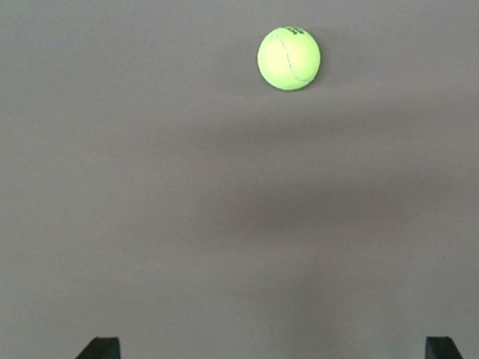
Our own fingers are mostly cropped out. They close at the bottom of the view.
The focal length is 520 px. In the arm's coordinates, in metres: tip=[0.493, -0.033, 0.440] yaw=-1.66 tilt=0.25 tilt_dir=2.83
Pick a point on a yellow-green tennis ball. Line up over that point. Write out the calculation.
Yellow-green tennis ball: pixel (290, 54)
Spot straight below the gripper: (318, 76)
Offset right in the picture ~ -0.027 m
Offset up in the picture ~ 0.034 m
Picture right, in the arm's axes = (cos(yaw), sin(yaw)) = (cos(-1.66), sin(-1.66)) = (-0.089, -0.996)
Picture up, in the arm's axes = (-sin(yaw), cos(yaw)) = (0.996, -0.089)
Move = offset right * picture right + offset up * picture up = -0.027 * (-0.089, -0.996) + 0.034 * (0.996, -0.089) = (0.036, 0.024) m
Target = tip + move = (0.493, -0.033) + (0.036, 0.024) = (0.529, -0.009) m
Distance to move = sqrt(0.036**2 + 0.024**2) = 0.043 m
Lined up before moving (within 0.02 m)? 0.043 >= 0.02, so no
